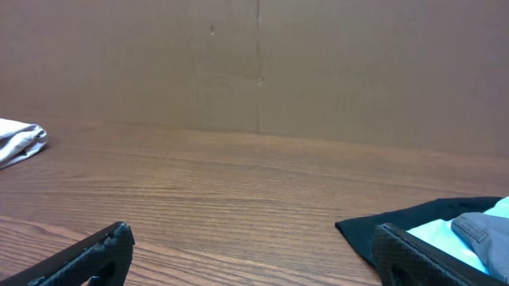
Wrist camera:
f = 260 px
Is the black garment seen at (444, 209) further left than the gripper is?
no

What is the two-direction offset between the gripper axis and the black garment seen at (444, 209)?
Shift 28.2cm right and 17.6cm down.

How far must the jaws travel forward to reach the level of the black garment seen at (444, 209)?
About 23.3cm, forward only.

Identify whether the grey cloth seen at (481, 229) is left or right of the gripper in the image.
Looks like right.

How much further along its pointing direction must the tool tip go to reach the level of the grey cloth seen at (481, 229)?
About 16.3cm.

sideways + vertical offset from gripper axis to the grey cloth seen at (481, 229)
It's 27.1cm right and 14.9cm down.

